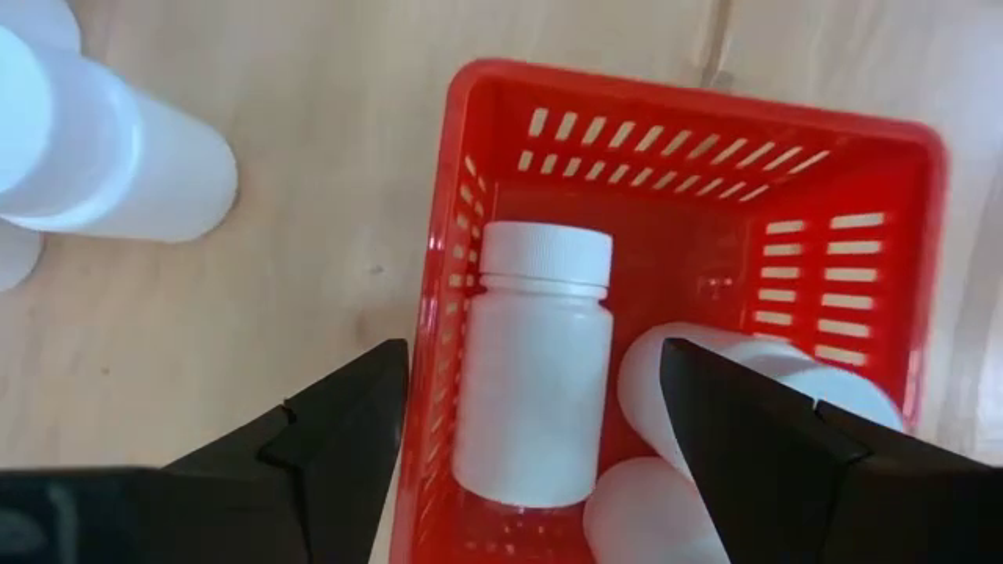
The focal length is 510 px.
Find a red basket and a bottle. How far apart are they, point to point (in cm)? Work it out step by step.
Red basket: pixel (764, 202), depth ≈ 16.1 cm
Bottle: pixel (538, 323), depth ≈ 12.7 cm
Gap across the image ≈ 8.2 cm
Depth gap = 16.1 - 12.7 = 3.4 cm
Straight-line distance = sqrt(gap across the image^2 + depth gap^2) = sqrt(8.2^2 + 3.4^2) = 8.9 cm
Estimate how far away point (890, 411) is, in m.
0.098
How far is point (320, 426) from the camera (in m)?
0.067
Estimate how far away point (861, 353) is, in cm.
12.7
